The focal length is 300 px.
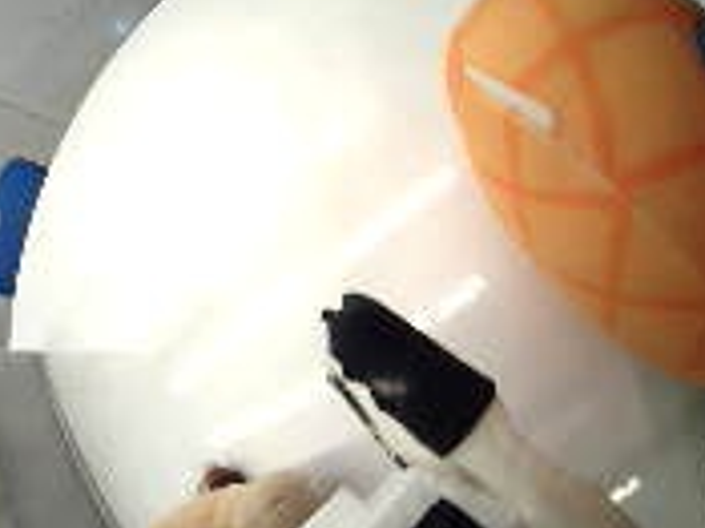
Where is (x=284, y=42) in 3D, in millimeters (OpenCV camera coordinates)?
(-33, -135, 159)

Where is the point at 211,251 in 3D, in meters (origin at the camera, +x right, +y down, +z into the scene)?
(-0.072, -0.008, 0.147)

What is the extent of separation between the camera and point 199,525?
6.4 cm

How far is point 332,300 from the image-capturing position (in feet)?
0.386

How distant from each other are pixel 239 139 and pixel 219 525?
17.7 cm

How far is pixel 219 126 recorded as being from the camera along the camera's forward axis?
16.5 centimetres

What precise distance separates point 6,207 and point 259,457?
104.9 cm

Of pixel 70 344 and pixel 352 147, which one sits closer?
pixel 352 147

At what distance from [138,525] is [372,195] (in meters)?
0.261

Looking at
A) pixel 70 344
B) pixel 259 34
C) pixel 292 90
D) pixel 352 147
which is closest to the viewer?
pixel 352 147

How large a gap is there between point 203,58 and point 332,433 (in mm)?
265

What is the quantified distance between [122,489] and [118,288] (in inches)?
6.18

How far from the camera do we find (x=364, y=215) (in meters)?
0.119

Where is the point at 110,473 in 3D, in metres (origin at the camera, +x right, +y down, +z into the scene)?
(-0.178, 0.162, 0.149)

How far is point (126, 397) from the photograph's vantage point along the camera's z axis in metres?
0.155

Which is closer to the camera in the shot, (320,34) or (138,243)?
(320,34)

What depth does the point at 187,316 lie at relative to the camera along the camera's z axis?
14.5cm

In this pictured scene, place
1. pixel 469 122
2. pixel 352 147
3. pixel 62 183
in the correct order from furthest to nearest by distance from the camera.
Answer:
pixel 62 183, pixel 352 147, pixel 469 122

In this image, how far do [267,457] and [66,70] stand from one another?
1753 millimetres

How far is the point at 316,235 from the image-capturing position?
126 millimetres

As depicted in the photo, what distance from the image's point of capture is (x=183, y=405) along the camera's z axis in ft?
0.441

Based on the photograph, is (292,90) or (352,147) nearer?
(352,147)

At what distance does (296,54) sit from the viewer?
152mm
